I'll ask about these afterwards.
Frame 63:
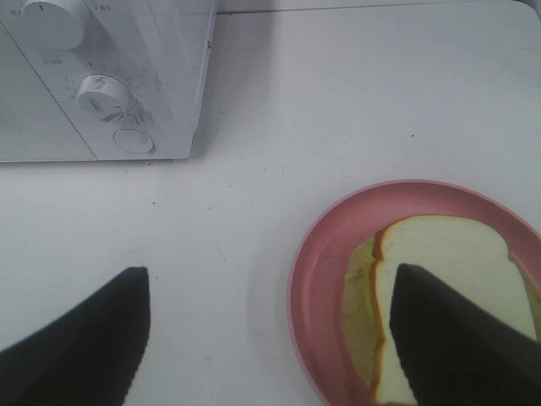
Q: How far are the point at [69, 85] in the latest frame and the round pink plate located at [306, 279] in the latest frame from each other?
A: 9.5 inches
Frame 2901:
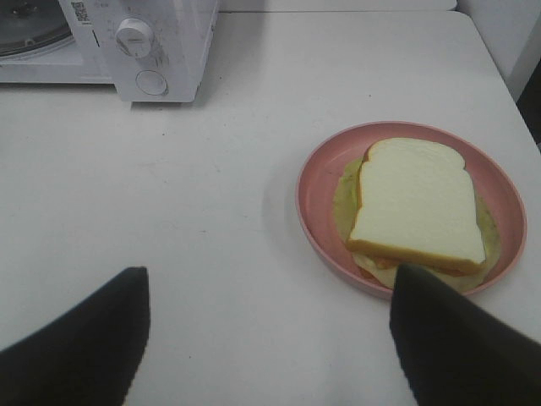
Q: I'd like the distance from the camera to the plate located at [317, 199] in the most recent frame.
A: 17.0 inches
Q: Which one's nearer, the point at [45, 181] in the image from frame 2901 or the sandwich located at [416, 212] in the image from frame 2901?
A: the sandwich located at [416, 212] in the image from frame 2901
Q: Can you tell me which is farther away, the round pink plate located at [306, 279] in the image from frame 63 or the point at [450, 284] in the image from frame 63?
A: the round pink plate located at [306, 279] in the image from frame 63
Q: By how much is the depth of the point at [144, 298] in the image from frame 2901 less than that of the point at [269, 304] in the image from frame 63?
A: 9.1 inches
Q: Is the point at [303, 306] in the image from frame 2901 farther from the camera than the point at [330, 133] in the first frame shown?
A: no
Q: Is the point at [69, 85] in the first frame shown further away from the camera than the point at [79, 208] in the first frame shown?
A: no
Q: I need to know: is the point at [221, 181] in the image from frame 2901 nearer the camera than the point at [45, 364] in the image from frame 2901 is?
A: no
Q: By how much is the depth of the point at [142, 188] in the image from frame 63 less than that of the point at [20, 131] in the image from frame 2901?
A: 4.1 inches
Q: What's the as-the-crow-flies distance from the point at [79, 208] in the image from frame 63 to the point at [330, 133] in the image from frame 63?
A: 10.2 inches
